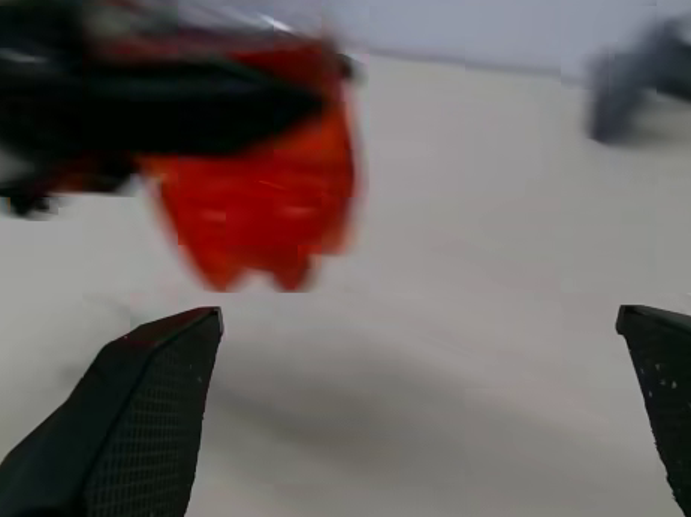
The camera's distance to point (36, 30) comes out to 173 millimetres.
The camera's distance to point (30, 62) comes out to 171 millimetres.
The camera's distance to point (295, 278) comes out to 204 millimetres.
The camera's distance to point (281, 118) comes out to 154 millimetres.
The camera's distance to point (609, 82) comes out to 505 millimetres.
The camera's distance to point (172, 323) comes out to 90 millimetres.
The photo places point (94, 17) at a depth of 178 millimetres.
